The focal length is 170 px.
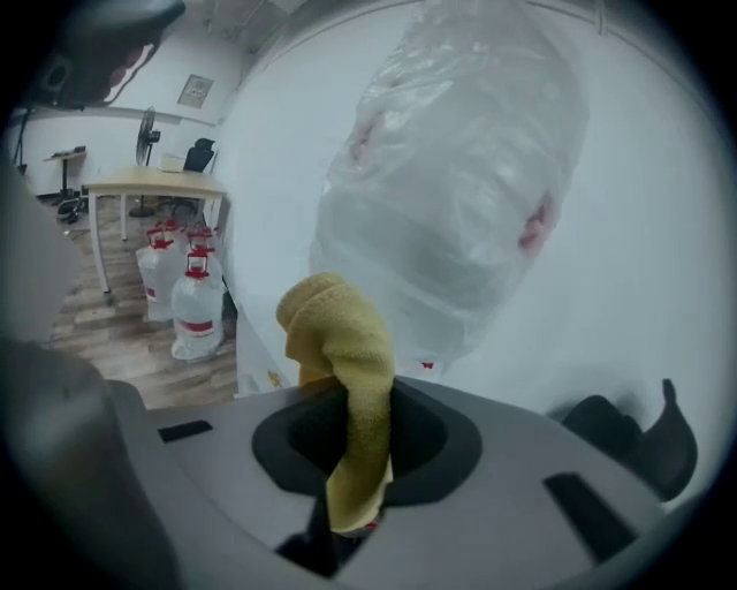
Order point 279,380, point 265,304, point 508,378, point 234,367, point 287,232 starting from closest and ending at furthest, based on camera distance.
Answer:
point 279,380
point 265,304
point 508,378
point 287,232
point 234,367

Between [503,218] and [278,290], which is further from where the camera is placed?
[278,290]

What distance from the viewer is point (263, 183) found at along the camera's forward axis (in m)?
0.71

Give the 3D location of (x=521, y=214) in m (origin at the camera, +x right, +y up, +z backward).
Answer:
(0.106, 0.054, -0.094)

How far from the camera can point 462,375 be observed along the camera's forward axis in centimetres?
32.3

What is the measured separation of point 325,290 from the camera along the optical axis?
0.09 metres

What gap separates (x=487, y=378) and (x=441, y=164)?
1.255 feet

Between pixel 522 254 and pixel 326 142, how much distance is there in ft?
2.11

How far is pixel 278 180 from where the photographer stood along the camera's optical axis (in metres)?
0.63

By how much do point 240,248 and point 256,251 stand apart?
274 mm

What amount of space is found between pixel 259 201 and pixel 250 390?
0.86 metres

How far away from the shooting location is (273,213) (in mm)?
660

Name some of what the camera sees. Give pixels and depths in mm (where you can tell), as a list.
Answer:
- cloth (346,347): 89 mm
- bottle (198,309)

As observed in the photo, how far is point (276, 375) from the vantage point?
0.17 metres

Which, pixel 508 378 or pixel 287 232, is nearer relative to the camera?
pixel 508 378

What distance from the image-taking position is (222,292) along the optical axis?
0.76m

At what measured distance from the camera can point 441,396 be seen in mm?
72

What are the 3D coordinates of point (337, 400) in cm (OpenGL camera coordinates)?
(-1.6, -5.5, -8.0)
